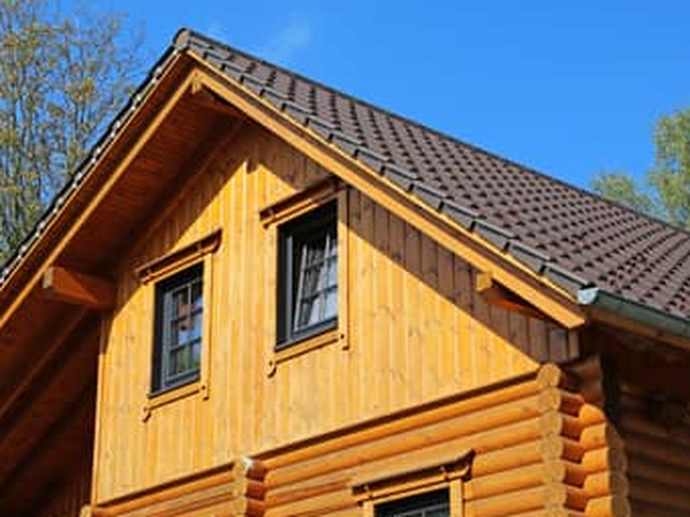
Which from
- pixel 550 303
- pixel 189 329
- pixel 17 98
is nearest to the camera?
pixel 550 303

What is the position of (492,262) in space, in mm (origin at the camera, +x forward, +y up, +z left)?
(9575, -27, -972)

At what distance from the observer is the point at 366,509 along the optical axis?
10847 millimetres

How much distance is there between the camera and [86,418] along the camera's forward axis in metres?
15.6

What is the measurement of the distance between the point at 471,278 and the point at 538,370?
110 centimetres

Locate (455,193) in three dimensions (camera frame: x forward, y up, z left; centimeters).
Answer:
(1056, 47, -81)

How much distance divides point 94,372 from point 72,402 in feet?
1.76

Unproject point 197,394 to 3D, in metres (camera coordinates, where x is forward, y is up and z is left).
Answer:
(12.99, -1.23, 1.33)

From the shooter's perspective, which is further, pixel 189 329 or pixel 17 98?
pixel 17 98

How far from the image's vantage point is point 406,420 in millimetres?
10882

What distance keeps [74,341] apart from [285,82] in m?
3.75

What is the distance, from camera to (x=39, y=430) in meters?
15.5

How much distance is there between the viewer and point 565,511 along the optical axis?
9.29 m

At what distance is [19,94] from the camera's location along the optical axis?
1026 inches

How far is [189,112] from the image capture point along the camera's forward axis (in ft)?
44.3

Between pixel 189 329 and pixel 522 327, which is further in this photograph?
pixel 189 329

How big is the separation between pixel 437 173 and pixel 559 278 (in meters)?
2.73

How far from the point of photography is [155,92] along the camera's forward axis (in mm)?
13323

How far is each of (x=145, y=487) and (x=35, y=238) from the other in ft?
8.99

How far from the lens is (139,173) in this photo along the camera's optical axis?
13.8 meters

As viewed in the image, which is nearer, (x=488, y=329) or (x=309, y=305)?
(x=488, y=329)

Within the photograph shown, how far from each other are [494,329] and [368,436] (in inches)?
57.3

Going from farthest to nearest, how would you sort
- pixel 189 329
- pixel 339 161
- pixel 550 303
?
pixel 189 329 → pixel 339 161 → pixel 550 303
